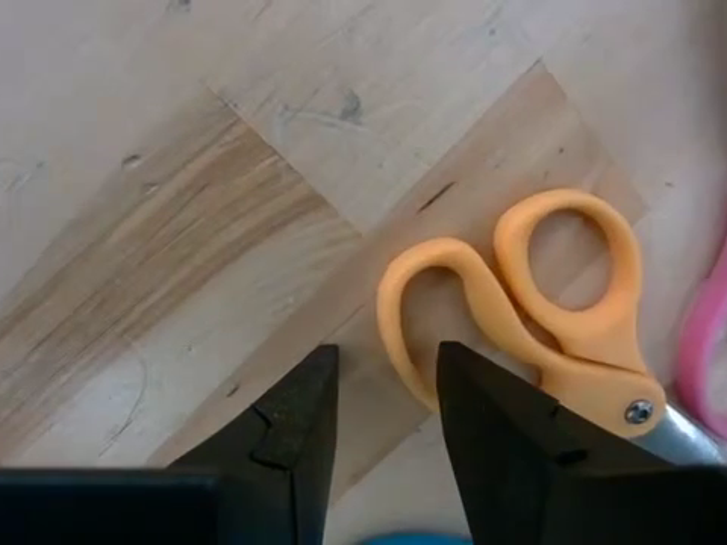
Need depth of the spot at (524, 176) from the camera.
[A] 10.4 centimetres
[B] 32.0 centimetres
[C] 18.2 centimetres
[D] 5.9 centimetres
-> [A] 10.4 centimetres
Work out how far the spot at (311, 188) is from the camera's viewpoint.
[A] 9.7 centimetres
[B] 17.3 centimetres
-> [A] 9.7 centimetres
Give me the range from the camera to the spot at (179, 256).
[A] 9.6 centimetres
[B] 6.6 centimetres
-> [A] 9.6 centimetres
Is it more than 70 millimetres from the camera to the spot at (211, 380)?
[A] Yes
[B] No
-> [A] Yes
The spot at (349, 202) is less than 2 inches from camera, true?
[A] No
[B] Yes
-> [A] No
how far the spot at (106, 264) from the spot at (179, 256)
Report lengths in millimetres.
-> 14 millimetres
